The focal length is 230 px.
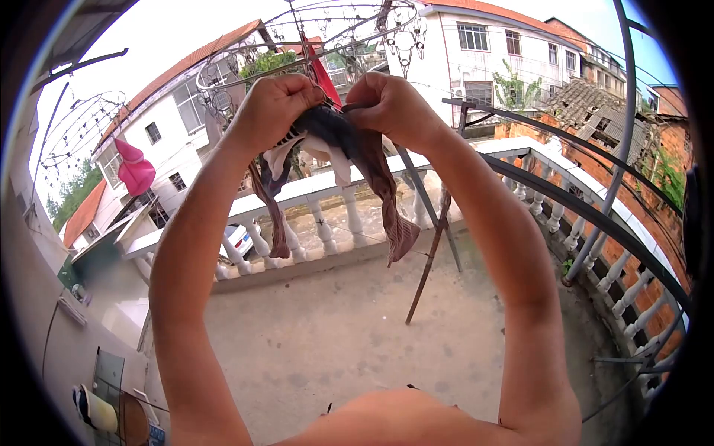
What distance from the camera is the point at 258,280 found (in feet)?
5.818

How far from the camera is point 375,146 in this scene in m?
0.255

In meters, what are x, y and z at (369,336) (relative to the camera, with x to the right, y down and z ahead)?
(0.111, 0.771, 1.409)

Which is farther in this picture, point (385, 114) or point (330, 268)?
point (330, 268)

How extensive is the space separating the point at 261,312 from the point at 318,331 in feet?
1.688

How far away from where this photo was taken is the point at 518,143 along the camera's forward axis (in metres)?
1.507

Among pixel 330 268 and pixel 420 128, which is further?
pixel 330 268

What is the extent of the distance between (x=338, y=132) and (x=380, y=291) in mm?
1576

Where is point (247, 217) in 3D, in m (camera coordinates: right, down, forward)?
(-0.798, -0.034, 1.599)

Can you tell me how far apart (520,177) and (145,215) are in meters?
2.715

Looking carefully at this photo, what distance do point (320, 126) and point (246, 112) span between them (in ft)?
0.245

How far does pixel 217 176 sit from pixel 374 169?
183 millimetres

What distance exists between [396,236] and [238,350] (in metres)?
1.654

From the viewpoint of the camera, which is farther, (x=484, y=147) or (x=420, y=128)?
(x=484, y=147)

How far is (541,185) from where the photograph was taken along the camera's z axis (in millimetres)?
357

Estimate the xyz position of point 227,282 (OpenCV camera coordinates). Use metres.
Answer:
(-1.113, 0.536, 1.761)

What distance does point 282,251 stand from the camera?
0.404 metres

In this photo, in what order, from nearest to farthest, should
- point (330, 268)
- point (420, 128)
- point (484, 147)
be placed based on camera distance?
point (420, 128)
point (484, 147)
point (330, 268)

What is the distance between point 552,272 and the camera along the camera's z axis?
0.177 meters

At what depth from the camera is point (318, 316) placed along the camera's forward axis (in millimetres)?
1571

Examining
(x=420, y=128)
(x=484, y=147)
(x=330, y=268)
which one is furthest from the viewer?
(x=330, y=268)

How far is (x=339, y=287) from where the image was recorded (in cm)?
177.5

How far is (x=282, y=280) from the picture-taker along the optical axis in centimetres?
184.0
